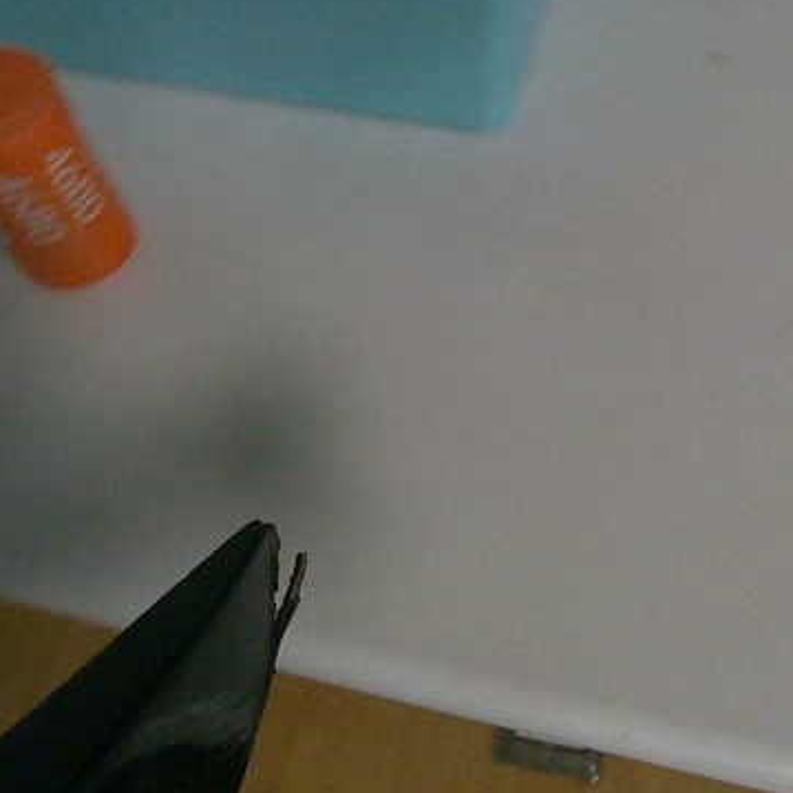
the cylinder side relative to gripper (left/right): Left
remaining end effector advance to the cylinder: 198 mm
